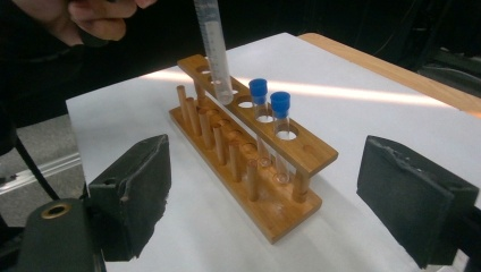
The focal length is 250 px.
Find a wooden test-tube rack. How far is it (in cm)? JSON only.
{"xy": [278, 204], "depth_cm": 24.9}
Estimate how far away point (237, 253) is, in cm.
23.0
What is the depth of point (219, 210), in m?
0.264
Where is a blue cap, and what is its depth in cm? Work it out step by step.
Pixel: (281, 96)
Edge pixels: (280, 92), (280, 117)
Size in pixels = 117 - 92 = 25 px
True size: about 2.1 cm
Distance from the camera = focal length * true size / size in pixels = 250 * 2.1 / 25 = 21.0 cm
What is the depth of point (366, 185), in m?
0.087
